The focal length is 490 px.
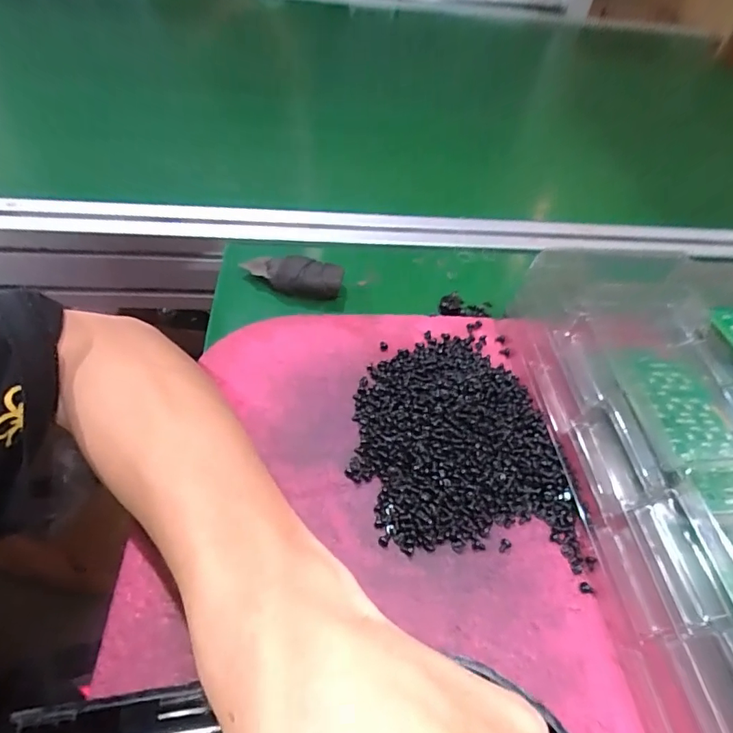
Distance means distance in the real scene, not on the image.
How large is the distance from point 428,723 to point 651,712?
0.475 ft

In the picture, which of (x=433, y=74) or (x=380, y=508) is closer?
(x=380, y=508)

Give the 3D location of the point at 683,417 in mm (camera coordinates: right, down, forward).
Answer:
(168, 27, 261)

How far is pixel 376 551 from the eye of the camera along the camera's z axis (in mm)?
238

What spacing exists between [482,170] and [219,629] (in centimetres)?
97.8

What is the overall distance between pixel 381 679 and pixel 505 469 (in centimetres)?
15.6

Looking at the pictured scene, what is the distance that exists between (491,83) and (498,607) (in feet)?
2.720

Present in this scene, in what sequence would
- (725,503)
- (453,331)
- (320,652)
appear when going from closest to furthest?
1. (320,652)
2. (725,503)
3. (453,331)

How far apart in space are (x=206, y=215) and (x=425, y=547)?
319mm

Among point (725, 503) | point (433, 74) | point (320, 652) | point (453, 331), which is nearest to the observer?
point (320, 652)

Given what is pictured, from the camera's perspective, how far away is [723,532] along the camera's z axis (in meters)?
0.222

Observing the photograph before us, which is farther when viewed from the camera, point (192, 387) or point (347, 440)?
point (347, 440)

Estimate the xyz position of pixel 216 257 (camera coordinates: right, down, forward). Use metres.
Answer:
(-0.124, -0.090, 0.407)

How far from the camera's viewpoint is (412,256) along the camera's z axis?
1.264ft

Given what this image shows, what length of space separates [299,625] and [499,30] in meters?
0.854

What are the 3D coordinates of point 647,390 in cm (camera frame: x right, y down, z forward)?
(15.4, 1.3, 27.0)

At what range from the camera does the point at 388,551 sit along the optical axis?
9.39 inches

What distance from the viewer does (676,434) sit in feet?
0.826

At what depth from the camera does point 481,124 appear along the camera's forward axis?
87.0 centimetres

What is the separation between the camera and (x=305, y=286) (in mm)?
342

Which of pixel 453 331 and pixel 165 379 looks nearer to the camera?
pixel 165 379

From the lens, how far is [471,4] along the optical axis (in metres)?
0.804

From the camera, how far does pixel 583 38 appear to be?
0.815 meters
